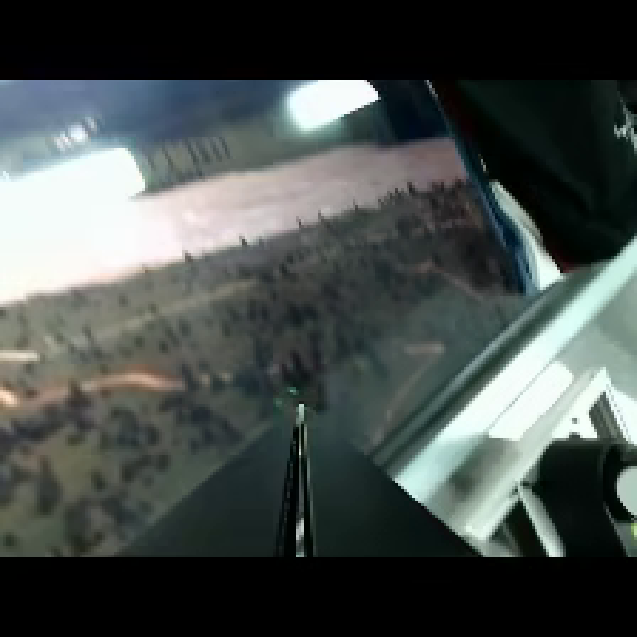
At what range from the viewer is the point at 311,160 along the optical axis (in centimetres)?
63.7

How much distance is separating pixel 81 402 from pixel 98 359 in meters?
0.03

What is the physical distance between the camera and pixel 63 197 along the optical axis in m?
0.49

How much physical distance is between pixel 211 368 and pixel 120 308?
88 millimetres

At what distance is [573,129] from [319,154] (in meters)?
0.31

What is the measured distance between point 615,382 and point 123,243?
2.273 feet

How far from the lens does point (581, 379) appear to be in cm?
86.3

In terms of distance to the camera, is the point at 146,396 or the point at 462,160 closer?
the point at 146,396

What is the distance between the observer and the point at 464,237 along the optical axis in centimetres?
76.1

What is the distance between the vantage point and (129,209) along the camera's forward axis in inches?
20.41

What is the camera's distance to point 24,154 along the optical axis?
0.48m

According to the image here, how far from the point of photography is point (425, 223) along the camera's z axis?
72.3 centimetres

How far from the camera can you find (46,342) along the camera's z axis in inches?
18.33

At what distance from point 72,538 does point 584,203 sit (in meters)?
0.64

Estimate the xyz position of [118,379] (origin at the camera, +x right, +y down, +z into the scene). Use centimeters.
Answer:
(-13.0, 3.6, 49.4)

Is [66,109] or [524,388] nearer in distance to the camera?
[66,109]

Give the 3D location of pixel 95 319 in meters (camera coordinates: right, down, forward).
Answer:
(-0.145, -0.007, 0.489)

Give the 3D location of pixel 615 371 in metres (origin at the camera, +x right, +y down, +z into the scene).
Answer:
(0.426, 0.056, 0.913)

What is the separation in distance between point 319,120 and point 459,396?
1.046 ft

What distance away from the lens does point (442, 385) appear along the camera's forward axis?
27.89 inches
